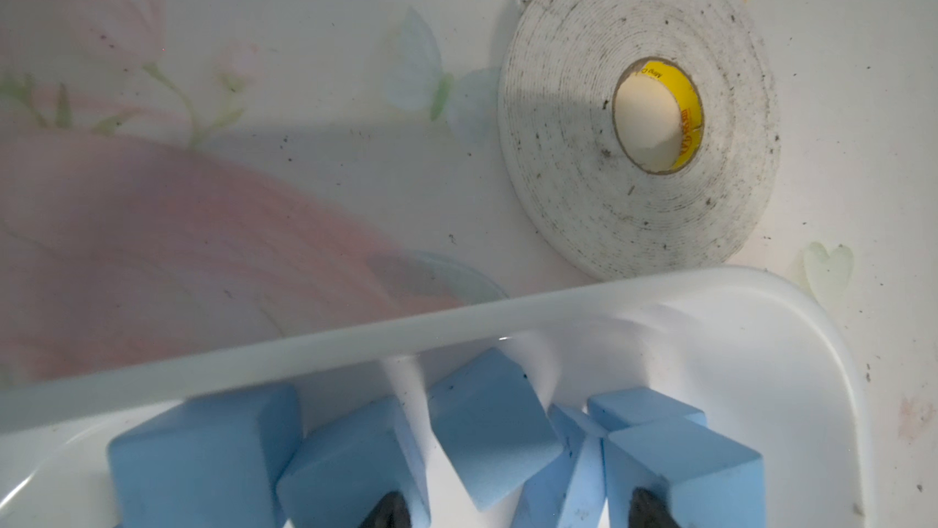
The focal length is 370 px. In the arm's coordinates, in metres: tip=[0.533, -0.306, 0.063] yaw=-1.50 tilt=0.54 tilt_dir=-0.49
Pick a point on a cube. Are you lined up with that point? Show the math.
Cube: pixel (493, 430)
Spot straight below the gripper: (505, 476)
Offset right in the image ≈ -0.003 m
Offset up in the image ≈ 0.012 m
Image right, in the arm's axes = (cos(yaw), sin(yaw)) = (cos(-1.50), sin(-1.50)) = (0.071, -0.997)
Image up, in the arm's axes = (-sin(yaw), cos(yaw)) = (0.997, 0.071)
Move = offset right · image right + offset up · image up = -0.003 · (0.071, -0.997) + 0.012 · (0.997, 0.071) = (0.012, 0.004) m
Goal = tip + move = (0.533, -0.306) + (0.012, 0.004) = (0.545, -0.302) m
Distance to move = √(0.012² + 0.004²) = 0.013 m
Lined up (within 0.02 m)? 0.013 < 0.02, so yes
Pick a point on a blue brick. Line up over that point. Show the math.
Blue brick: pixel (196, 467)
Spot straight below the gripper: (505, 476)
Offset right in the image ≈ -0.074 m
Offset up in the image ≈ 0.011 m
Image right, in the arm's axes = (cos(yaw), sin(yaw)) = (cos(-1.50), sin(-1.50)) = (0.071, -0.997)
Image up, in the arm's axes = (-sin(yaw), cos(yaw)) = (0.997, 0.071)
Move = offset right · image right + offset up · image up = -0.074 · (0.071, -0.997) + 0.011 · (0.997, 0.071) = (0.006, 0.075) m
Goal = tip + move = (0.533, -0.306) + (0.006, 0.075) = (0.539, -0.231) m
Distance to move = √(0.006² + 0.075²) = 0.075 m
Lined up before moving (within 0.02 m)? 0.075 ≥ 0.02, so no
